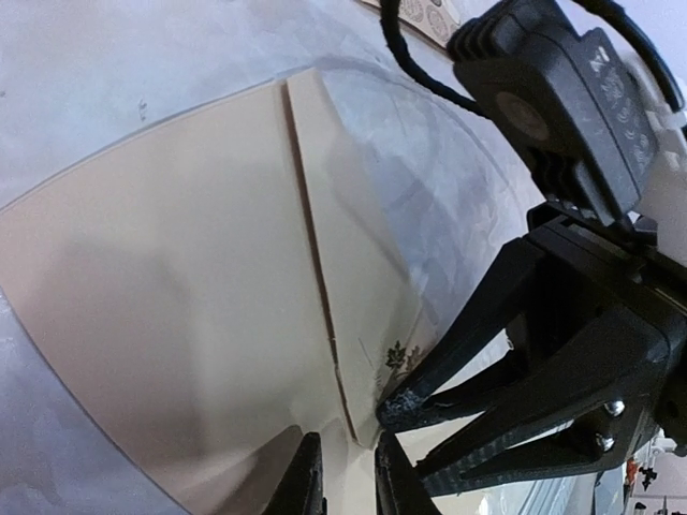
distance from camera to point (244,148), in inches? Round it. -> 4 in.
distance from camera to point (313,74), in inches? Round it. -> 5 in.
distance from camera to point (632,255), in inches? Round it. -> 4 in.
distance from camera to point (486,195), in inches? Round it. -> 8 in.
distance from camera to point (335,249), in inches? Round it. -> 5 in.
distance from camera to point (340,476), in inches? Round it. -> 4 in.
